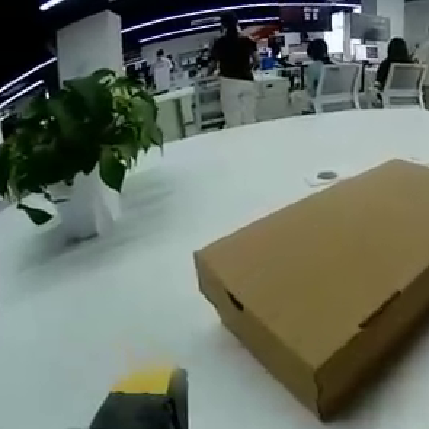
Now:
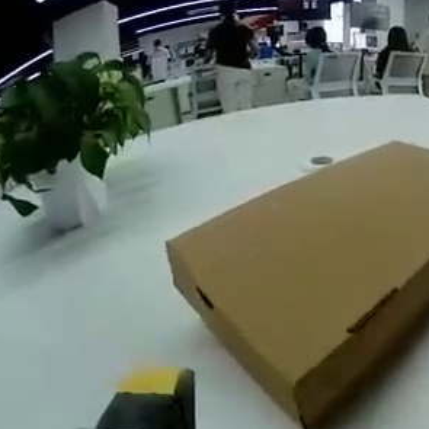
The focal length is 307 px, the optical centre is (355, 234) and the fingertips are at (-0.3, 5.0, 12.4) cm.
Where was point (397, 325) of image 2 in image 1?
[400, 323]
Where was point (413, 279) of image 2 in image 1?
[413, 284]
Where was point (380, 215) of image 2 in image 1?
[384, 229]
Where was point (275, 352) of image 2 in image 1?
[300, 344]
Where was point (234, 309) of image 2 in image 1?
[262, 309]
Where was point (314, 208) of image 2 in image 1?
[326, 222]
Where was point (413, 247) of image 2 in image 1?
[413, 256]
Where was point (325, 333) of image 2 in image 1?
[340, 328]
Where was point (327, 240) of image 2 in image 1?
[339, 251]
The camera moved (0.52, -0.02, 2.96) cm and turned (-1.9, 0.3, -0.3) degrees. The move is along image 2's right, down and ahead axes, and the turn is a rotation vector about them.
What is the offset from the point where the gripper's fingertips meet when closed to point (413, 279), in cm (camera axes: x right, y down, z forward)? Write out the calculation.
In image 1: (413, 284)
Lens distortion: small
With the camera's turn undone = (413, 284) rotated by (1.9, -0.3, 0.3) degrees = (411, 274)
Parallax in y = 274 - 279 = -5 px, too small to triangulate
Estimated depth ≈ 18.9 cm
Right of the camera = (x - centre x) · depth / focal length = (413 - 355) · 18.9 / 307 = 3.6 cm
Down from the camera = (y - centre y) · depth / focal length = (279 - 234) · 18.9 / 307 = 2.8 cm
Offset = (right, down, depth) - fingertips = (3.6, 2.8, 18.9) - (-0.3, 5.0, 12.4) = (3.9, -2.2, 6.5) cm
Between the fingers? no
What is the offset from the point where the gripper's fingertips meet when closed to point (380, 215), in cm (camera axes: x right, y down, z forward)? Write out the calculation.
In image 1: (384, 229)
Lens distortion: small
With the camera's turn undone = (384, 229) rotated by (1.9, -0.3, 0.3) degrees = (382, 219)
Parallax in y = 219 - 215 = 4 px, too small to triangulate
Estimated depth ≈ 23.7 cm
Right of the camera = (x - centre x) · depth / focal length = (380 - 355) · 23.7 / 307 = 1.9 cm
Down from the camera = (y - centre y) · depth / focal length = (215 - 234) · 23.7 / 307 = -1.5 cm
Offset = (right, down, depth) - fingertips = (1.9, -1.5, 23.7) - (-0.3, 5.0, 12.4) = (2.2, -6.5, 11.3) cm
Between the fingers? no
